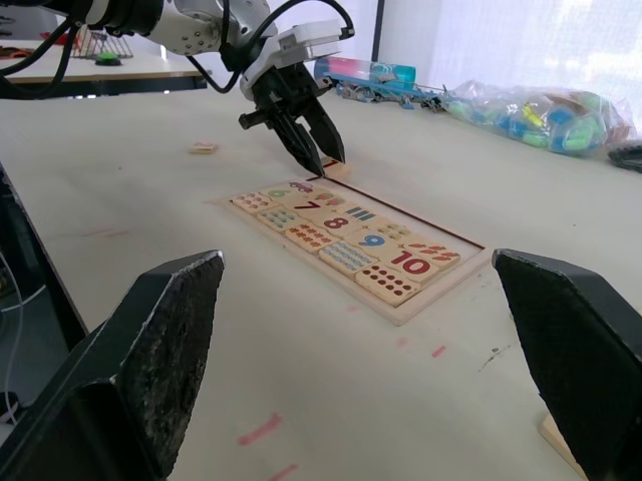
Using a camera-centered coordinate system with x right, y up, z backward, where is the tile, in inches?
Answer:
(1.5, -1.1, -10.0)
